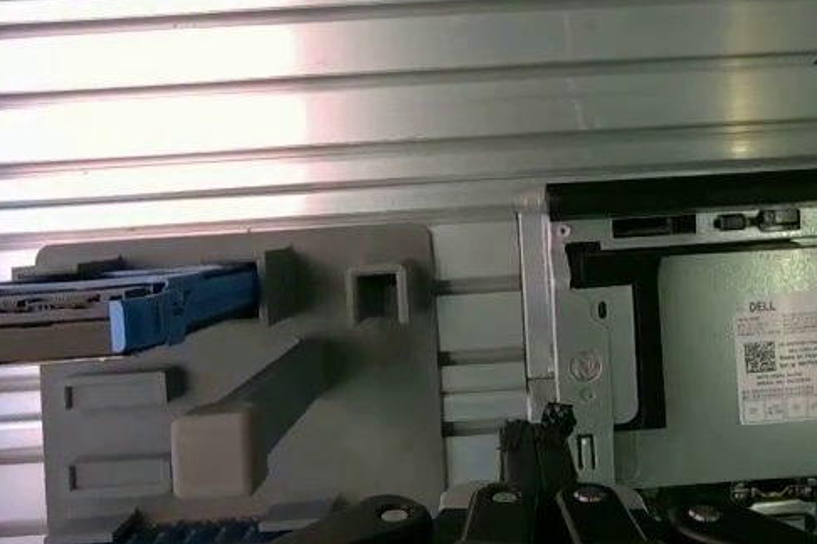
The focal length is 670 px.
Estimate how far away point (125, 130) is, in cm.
37.3
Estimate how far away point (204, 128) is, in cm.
37.4
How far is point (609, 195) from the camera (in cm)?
20.7
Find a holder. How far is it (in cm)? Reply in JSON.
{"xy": [242, 417], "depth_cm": 22.9}
